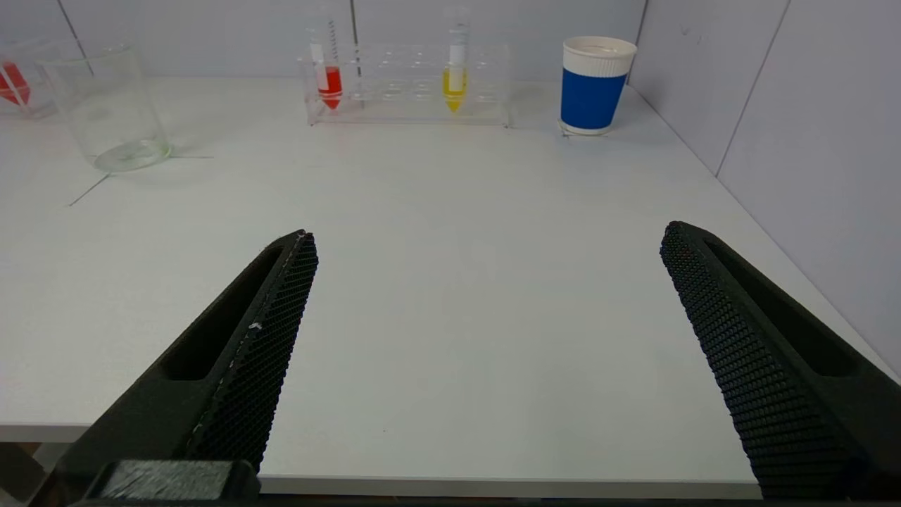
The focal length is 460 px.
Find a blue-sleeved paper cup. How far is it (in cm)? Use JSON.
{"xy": [599, 57], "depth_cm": 45.9}
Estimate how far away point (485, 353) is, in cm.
27.1
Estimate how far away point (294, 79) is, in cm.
66.2
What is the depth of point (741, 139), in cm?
41.0
